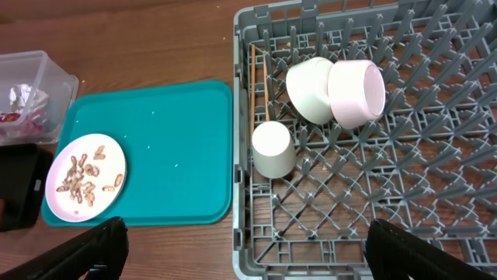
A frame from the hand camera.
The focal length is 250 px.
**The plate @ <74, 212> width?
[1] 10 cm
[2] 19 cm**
2

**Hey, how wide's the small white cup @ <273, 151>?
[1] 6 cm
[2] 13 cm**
1

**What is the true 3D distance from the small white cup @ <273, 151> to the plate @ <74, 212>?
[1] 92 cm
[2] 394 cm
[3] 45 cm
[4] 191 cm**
3

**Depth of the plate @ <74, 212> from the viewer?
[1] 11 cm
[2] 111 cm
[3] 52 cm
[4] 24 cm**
3

